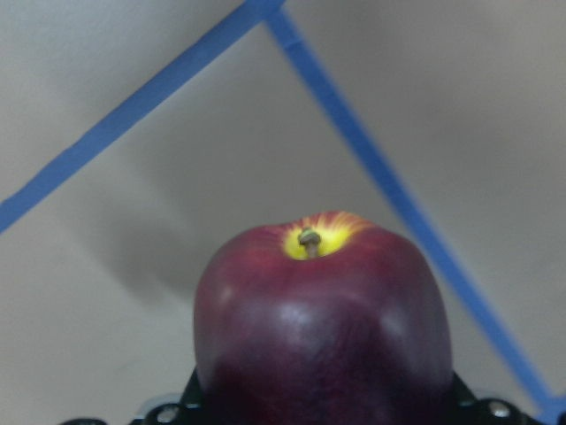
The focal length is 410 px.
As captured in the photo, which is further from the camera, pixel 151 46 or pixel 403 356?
pixel 151 46

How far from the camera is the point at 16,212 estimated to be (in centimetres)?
17.5

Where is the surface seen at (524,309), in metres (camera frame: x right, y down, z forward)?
(0.114, 0.045, 0.195)

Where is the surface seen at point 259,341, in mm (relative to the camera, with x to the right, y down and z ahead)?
(-7, 35, 113)

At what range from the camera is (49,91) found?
168mm

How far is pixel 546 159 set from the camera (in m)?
0.18

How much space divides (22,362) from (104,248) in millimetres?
66

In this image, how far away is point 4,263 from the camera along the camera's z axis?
0.583 feet

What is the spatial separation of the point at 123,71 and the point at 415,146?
0.419ft

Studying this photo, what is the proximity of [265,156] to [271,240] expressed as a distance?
4.5 cm

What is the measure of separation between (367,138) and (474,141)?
4.8 centimetres

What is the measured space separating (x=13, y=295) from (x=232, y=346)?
12.2 cm

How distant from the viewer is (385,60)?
0.17m

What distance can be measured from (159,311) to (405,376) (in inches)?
4.47

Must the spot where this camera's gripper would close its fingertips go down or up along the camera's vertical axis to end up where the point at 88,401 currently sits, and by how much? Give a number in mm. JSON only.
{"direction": "down", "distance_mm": 29}

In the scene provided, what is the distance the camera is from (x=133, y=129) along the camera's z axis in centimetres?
17.3

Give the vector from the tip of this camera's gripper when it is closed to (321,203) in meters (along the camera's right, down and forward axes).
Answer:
(0.004, -0.062, 0.022)

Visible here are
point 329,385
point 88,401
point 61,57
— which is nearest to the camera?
point 329,385

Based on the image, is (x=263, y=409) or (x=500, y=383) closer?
(x=263, y=409)

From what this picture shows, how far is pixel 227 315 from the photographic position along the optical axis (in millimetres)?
120

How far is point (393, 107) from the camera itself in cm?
17.7

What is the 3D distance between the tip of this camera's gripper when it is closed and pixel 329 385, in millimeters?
51

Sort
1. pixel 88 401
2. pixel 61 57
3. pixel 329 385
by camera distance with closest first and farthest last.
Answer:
pixel 329 385, pixel 61 57, pixel 88 401

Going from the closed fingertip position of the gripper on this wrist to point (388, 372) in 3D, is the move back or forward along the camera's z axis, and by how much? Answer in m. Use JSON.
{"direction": "back", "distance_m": 0.046}

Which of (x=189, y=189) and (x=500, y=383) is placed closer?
(x=189, y=189)

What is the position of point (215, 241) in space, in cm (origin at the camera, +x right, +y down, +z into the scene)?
(-3.1, 1.2, 18.2)

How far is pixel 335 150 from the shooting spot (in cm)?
17.9
